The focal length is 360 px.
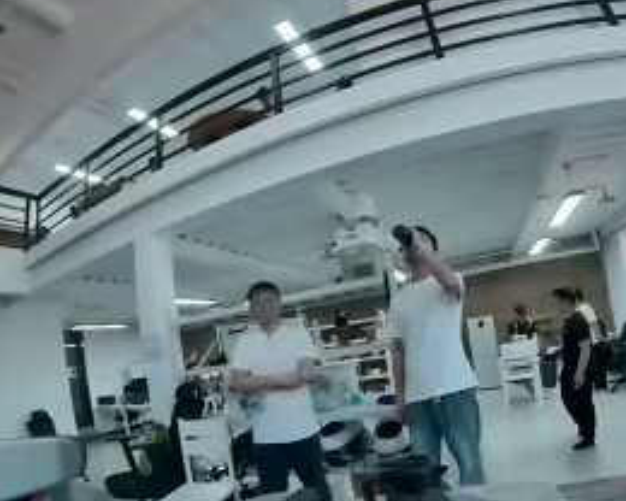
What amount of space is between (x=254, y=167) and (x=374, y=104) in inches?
37.58

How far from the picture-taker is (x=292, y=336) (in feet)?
6.295

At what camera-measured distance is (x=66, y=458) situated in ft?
0.525

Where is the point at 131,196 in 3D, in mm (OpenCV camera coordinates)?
(-1587, -499, 3152)

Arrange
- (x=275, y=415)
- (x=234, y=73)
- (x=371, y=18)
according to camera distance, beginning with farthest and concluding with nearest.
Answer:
1. (x=234, y=73)
2. (x=371, y=18)
3. (x=275, y=415)

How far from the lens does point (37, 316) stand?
16.992 feet

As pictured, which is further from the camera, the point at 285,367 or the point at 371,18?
the point at 371,18

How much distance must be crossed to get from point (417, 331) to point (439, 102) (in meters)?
1.410

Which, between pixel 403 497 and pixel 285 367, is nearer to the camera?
pixel 403 497

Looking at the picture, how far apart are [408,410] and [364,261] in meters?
1.011

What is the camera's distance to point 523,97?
1906 millimetres

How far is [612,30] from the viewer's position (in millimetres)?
1647

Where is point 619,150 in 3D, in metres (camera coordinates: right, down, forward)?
(2.835, -1.082, 2.741)

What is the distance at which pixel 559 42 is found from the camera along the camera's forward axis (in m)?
1.783

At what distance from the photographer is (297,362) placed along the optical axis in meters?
1.836

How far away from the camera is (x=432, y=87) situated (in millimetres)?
2095

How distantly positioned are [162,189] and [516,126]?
2.634 meters

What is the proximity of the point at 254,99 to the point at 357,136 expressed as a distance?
1277mm

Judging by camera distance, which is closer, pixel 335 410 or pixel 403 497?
pixel 403 497

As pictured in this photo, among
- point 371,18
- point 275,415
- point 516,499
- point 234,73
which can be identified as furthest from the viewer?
point 234,73

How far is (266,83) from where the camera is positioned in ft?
10.803

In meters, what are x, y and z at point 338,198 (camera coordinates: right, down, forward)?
(0.225, -0.479, 3.379)

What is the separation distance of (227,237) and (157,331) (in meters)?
1.724
